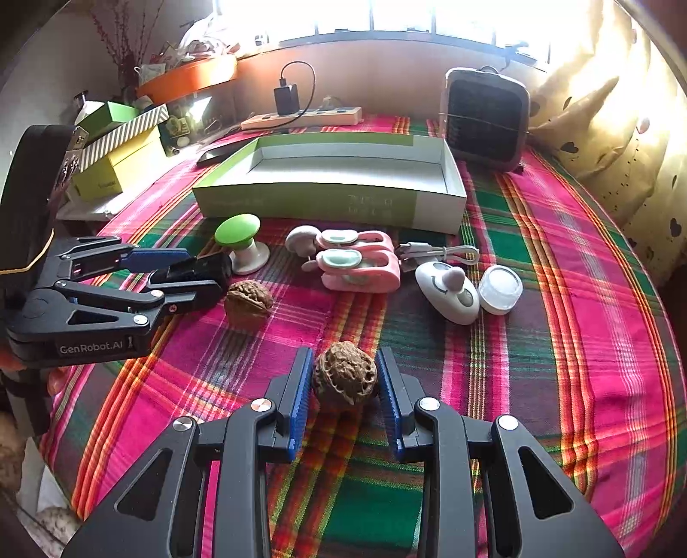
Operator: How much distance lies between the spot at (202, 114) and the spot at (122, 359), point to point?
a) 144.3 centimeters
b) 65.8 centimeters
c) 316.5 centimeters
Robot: b
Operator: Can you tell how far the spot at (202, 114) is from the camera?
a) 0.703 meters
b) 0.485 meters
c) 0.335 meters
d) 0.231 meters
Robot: b
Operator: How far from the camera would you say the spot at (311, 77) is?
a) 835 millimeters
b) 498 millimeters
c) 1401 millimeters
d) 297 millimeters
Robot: b
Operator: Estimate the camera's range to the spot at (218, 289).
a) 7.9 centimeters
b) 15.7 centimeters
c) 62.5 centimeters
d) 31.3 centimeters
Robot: b
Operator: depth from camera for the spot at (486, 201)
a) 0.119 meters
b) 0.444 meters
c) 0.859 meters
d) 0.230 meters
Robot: d
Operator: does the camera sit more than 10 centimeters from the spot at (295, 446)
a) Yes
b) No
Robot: b
